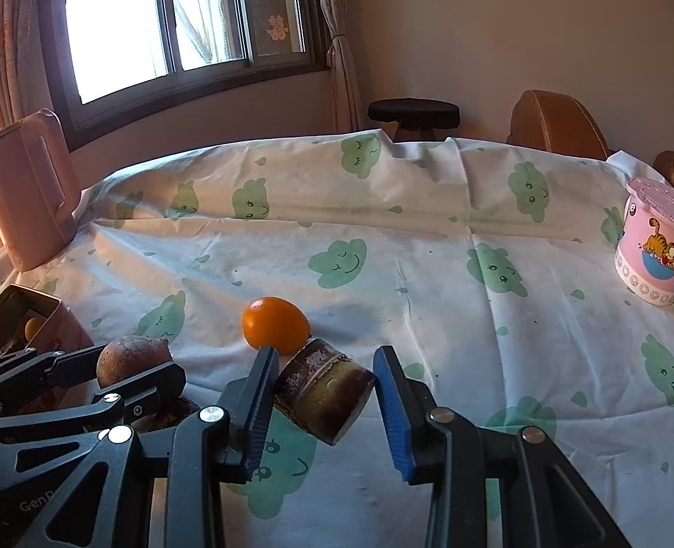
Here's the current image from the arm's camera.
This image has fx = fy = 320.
what depth is point <394, 266> at
Roughly is fine. Reply in plain English.
Close to 24 centimetres.

Depth estimate for point <258, 266>, please. Roughly is fine. Reply in plain English.
The depth is 25 centimetres.

How far off is point <185, 333> from whoever took this picture? Roughly is fine. Reply in plain English.
About 20 centimetres from the camera.

how far away is point <270, 132> from the camera in this shot
Roughly is fine. Reply in plain English.
It's roughly 166 centimetres from the lens.

